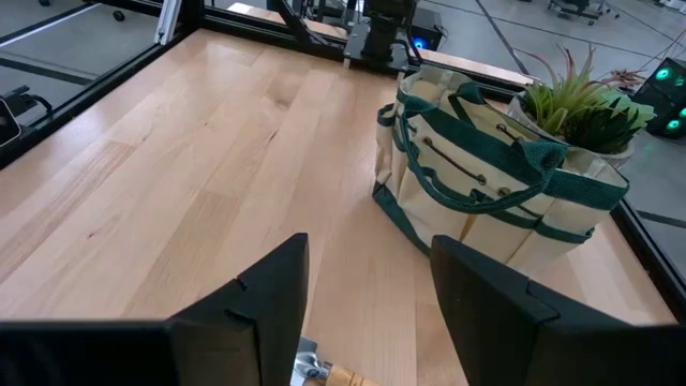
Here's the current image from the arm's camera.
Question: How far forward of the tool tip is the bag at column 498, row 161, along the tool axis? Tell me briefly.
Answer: Looks like 15.3 cm.

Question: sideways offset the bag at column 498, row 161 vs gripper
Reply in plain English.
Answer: 10.5 cm right to line up with the bag at column 498, row 161.

